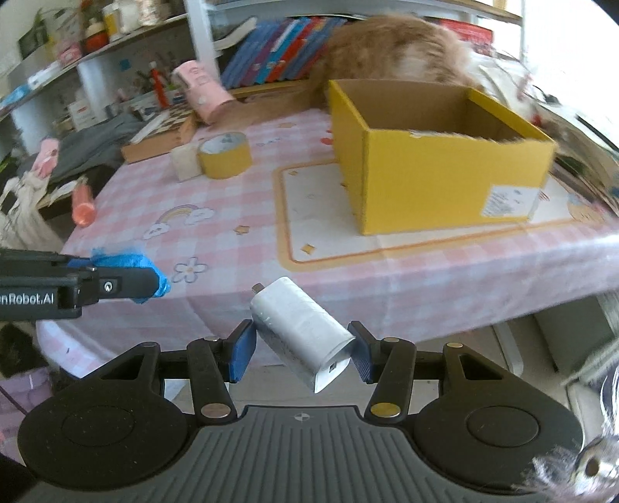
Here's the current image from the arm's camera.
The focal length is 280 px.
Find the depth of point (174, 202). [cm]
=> 39
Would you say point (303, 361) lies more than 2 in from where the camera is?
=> Yes
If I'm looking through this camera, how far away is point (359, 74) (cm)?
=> 47
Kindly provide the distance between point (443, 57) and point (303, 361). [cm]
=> 57
